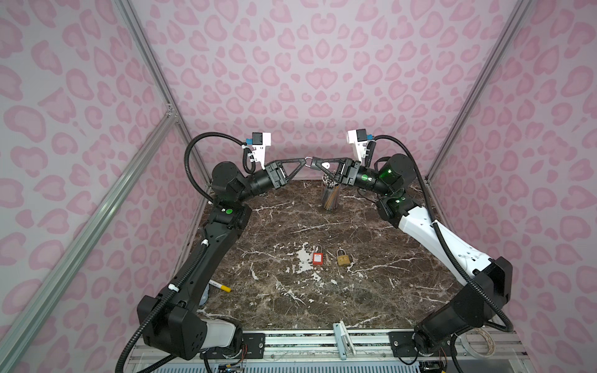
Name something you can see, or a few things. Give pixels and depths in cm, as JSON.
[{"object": "brass padlock", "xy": [343, 259], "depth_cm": 92.9}, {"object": "red safety padlock", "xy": [318, 258], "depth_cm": 92.5}, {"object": "aluminium base rail", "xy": [311, 351], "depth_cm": 74.4}, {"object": "aluminium clamp bracket", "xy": [344, 346], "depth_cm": 72.7}]
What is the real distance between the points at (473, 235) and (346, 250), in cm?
53.0
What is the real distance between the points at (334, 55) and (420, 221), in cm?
66.3
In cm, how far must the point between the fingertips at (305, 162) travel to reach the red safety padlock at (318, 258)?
46.6
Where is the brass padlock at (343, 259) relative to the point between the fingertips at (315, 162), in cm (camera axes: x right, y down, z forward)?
12.3, 33.5, 33.0
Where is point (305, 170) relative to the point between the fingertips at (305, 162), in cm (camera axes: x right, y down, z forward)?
-0.2, 2.1, 0.3
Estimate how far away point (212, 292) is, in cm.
86.4
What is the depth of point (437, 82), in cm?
89.7
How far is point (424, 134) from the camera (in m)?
1.070
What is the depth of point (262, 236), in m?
1.015
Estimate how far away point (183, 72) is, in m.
0.856
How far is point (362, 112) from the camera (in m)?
0.994
